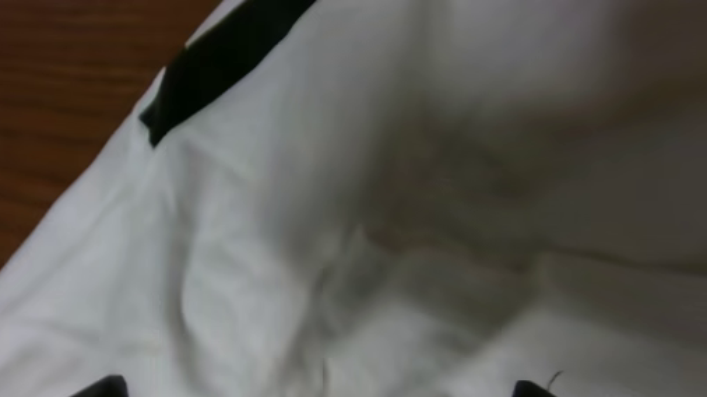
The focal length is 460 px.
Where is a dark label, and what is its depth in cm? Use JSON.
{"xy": [218, 63], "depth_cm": 16.5}
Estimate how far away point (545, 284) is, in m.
0.139
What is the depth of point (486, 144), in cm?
14.3
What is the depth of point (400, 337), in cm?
15.0
